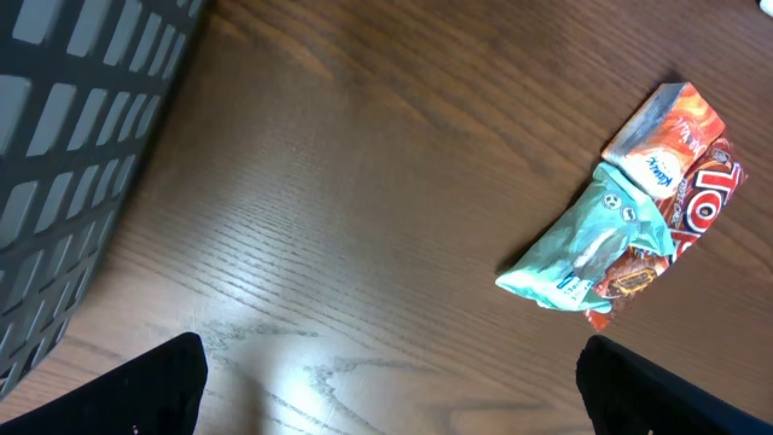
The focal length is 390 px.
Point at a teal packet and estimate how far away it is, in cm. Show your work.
Position in the image: (612, 221)
Opposite edges: (548, 307), (646, 196)
Apparent span = sqrt((646 - 548)^2 + (307 - 196)^2) = 148 px
Real span: about 11.0 cm
Distance = focal length * real span / apparent span = 390 * 11.0 / 148 = 29.0 cm
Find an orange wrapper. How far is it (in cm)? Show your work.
Position in the image: (664, 138)
Opposite edges: (633, 179), (700, 97)
Apparent span = sqrt((700 - 633)^2 + (179 - 97)^2) = 106 px
Real span: about 7.3 cm
Distance = focal length * real span / apparent span = 390 * 7.3 / 106 = 26.9 cm
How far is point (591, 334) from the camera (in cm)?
34.3
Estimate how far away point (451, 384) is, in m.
0.335
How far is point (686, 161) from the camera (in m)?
0.282
